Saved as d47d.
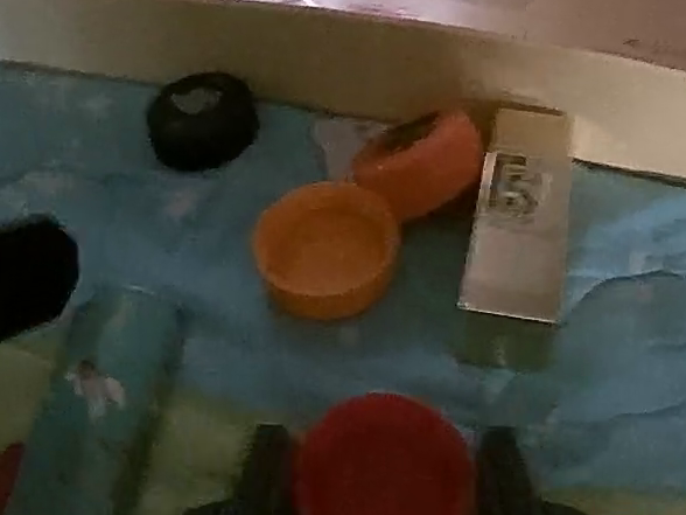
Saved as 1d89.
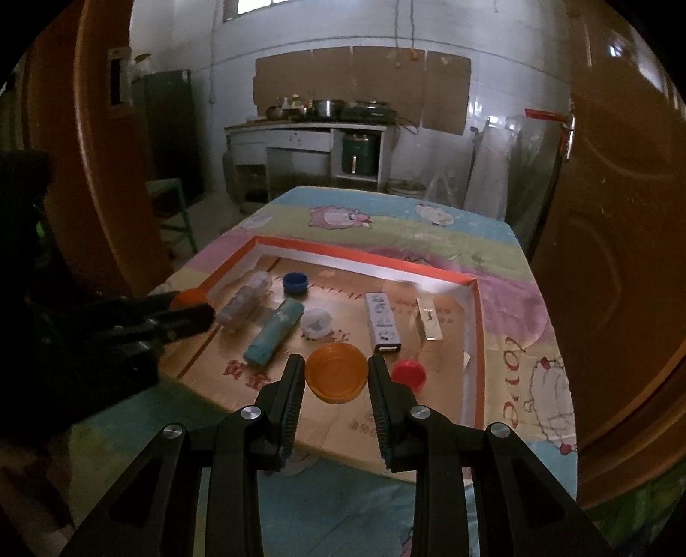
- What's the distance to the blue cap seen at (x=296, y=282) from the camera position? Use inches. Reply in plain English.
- In camera coordinates, the blue cap seen at (x=296, y=282) has a depth of 12.0 inches.
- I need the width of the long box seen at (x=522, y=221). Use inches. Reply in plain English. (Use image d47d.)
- Side to side, the width of the long box seen at (x=522, y=221) is about 0.7 inches.
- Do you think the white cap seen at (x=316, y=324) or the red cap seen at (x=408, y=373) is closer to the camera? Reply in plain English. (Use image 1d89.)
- Out of the white cap seen at (x=316, y=324) and the red cap seen at (x=408, y=373), closest to the camera is the red cap.
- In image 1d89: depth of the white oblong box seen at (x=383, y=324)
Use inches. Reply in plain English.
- From the look of it, the white oblong box seen at (x=383, y=324) is 9.8 inches from the camera.
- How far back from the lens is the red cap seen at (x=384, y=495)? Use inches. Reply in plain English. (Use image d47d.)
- The estimated depth of the red cap seen at (x=384, y=495) from the camera is 4.4 inches.
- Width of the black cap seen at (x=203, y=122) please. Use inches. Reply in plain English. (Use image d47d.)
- The black cap seen at (x=203, y=122) has a width of 1.2 inches.
